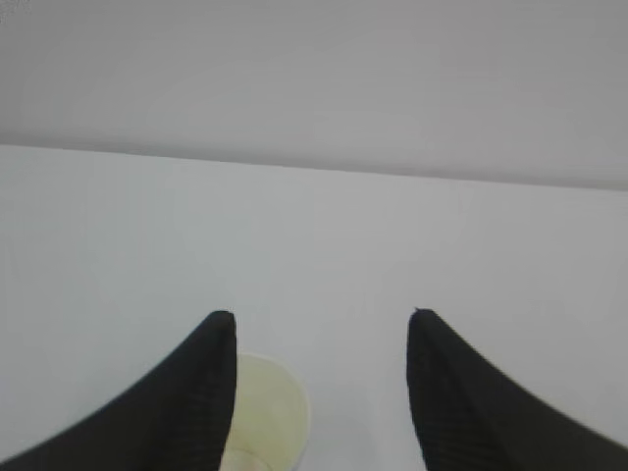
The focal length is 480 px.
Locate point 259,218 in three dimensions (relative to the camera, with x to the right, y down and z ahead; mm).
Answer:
(-53, -1, 471)

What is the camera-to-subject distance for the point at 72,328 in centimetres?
34.6

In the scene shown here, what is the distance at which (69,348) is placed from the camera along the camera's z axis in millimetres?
333

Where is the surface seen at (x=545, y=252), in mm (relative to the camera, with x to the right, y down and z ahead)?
(224, 32, 472)

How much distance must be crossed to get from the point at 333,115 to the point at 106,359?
0.338 metres

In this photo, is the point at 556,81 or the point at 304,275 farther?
the point at 556,81

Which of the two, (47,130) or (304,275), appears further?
(47,130)

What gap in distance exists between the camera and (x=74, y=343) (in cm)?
33.6

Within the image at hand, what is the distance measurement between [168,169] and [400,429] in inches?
14.02

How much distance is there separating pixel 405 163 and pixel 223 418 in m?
0.507

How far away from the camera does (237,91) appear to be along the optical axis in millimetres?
517

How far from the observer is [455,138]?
0.560 meters

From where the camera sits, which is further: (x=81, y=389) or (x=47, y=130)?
(x=47, y=130)

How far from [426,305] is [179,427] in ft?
1.114

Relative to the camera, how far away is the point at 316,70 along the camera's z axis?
50.2 cm

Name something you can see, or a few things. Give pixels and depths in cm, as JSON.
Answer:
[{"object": "paper cup", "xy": [270, 413], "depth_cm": 25.3}]

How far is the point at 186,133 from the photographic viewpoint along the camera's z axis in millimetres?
552

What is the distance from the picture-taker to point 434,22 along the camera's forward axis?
0.470 metres
